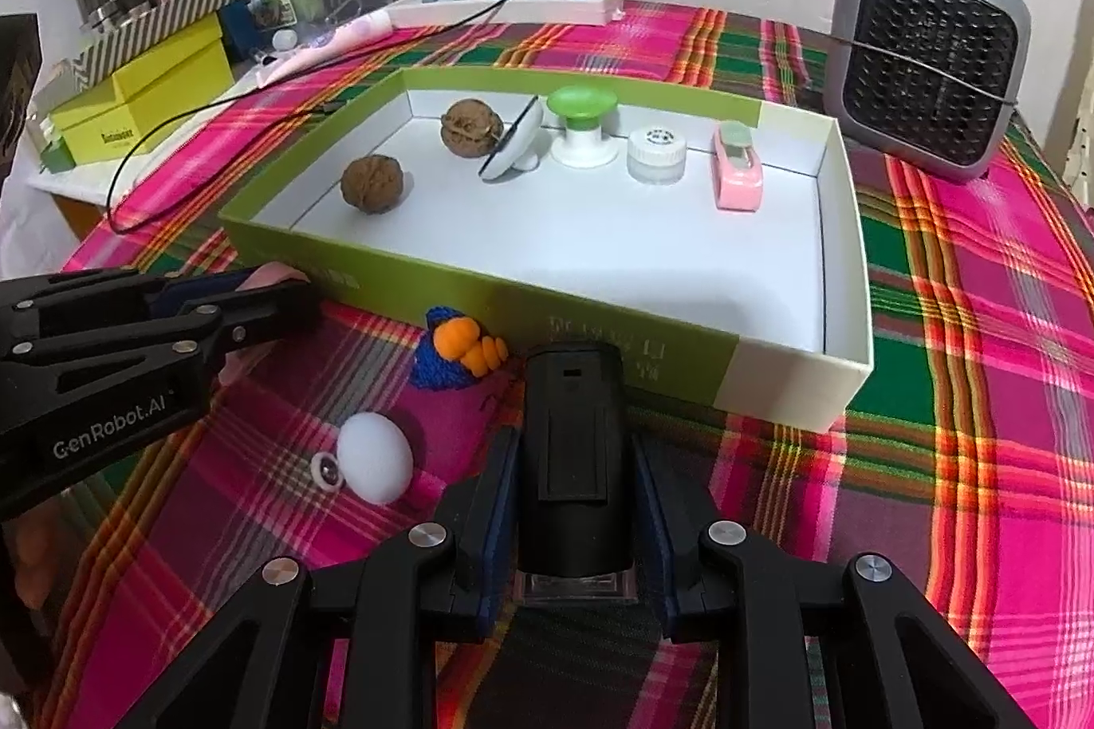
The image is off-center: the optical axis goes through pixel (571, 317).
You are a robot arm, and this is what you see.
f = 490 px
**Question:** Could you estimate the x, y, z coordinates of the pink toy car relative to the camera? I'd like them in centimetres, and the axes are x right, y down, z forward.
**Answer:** [6.8, -5.9, 18.7]

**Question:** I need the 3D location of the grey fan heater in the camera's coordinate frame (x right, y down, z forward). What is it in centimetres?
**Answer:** [18.9, -13.7, 18.0]

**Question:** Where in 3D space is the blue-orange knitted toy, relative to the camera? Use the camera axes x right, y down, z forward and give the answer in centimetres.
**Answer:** [-3.2, 1.0, 13.9]

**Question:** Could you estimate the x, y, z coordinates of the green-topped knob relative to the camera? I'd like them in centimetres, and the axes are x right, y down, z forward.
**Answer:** [0.5, -8.7, 21.0]

